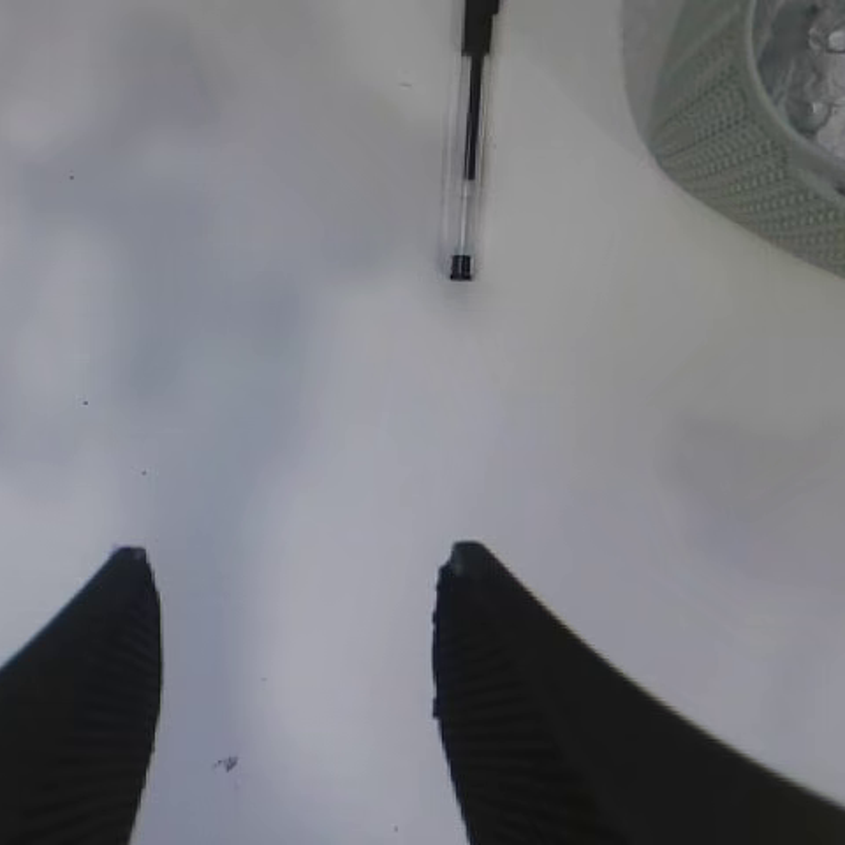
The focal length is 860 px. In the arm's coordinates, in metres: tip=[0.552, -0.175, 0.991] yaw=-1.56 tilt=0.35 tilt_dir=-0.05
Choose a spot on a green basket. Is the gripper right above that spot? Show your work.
Green basket: at (749, 132)
Where the gripper would land: (271, 415)
Offset right in the image ~ 0.135 m
Offset up in the image ~ 0.088 m
Image right, in the arm's axes = (cos(yaw), sin(yaw)) = (cos(-1.56), sin(-1.56)) = (0.011, -1.000)
Image up, in the arm's axes = (-sin(yaw), cos(yaw)) = (1.000, 0.011)
Move = offset right * image right + offset up * image up = 0.135 * (0.011, -1.000) + 0.088 * (1.000, 0.011) = (0.089, -0.134) m
New position = tip + move = (0.552, -0.175) + (0.089, -0.134) = (0.641, -0.309) m
Distance to move = sqrt(0.089**2 + (-0.134)**2) = 0.161 m
Lined up (within 0.02 m)? 0.161 >= 0.02, so no
